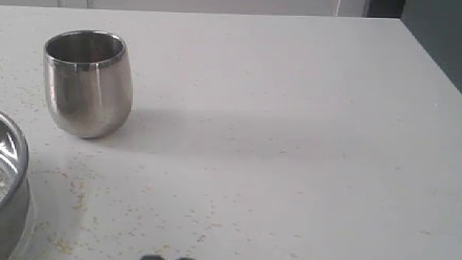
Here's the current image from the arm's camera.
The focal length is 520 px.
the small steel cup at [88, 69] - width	7.0 cm
